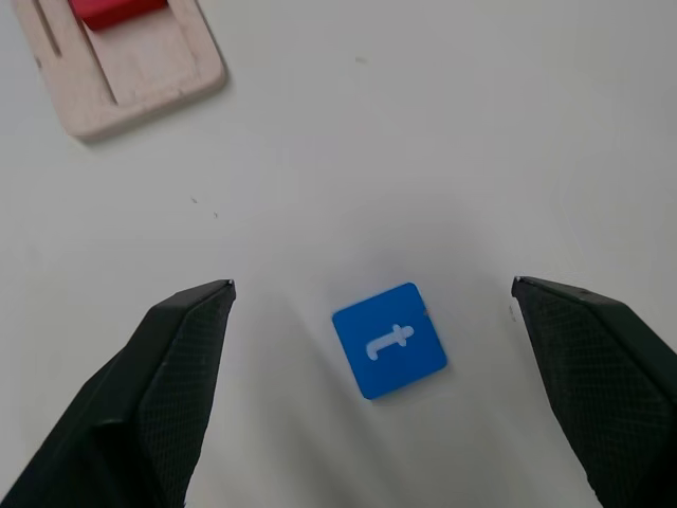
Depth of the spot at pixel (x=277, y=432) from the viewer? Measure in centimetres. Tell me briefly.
Seen from the camera, the spot at pixel (x=277, y=432) lies at a depth of 12.0cm.
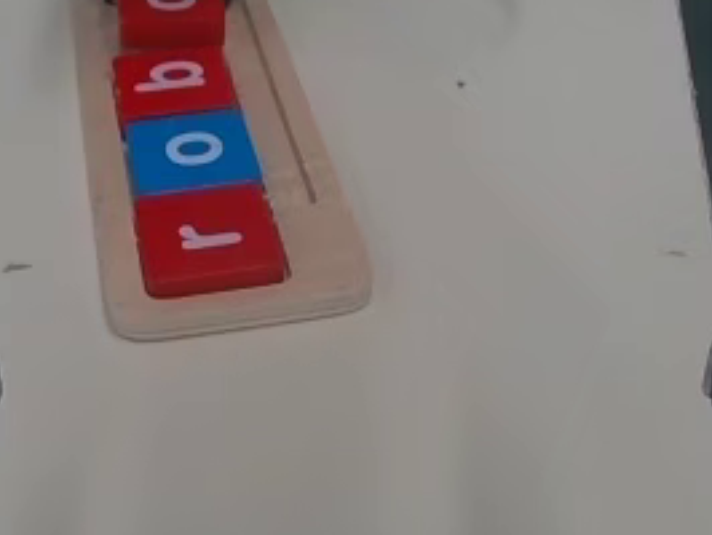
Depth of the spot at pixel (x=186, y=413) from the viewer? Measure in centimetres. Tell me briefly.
Seen from the camera, the spot at pixel (x=186, y=413) lies at a depth of 23.1cm.
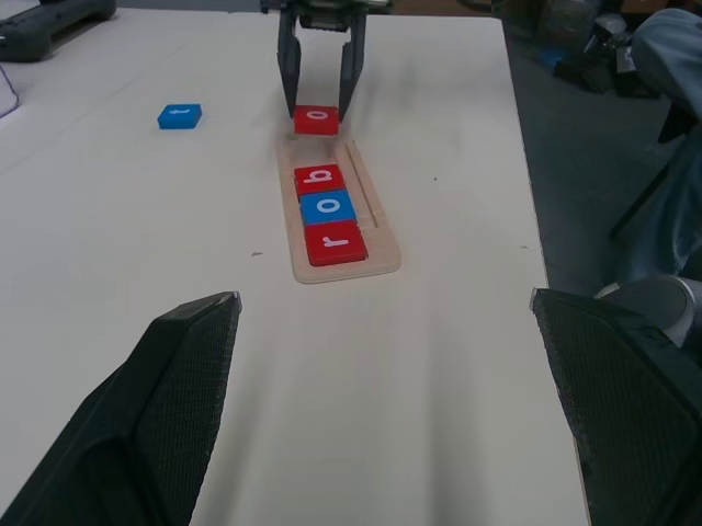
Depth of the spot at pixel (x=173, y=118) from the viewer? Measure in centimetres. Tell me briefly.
Seen from the camera, the spot at pixel (x=173, y=118) lies at a depth of 38.7cm.
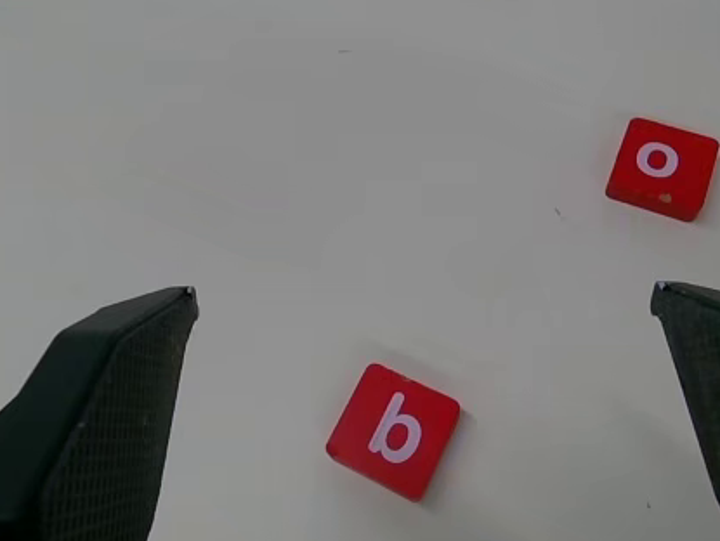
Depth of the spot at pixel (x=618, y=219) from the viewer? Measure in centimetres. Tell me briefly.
Seen from the camera, the spot at pixel (x=618, y=219) lies at a depth of 22.8cm.
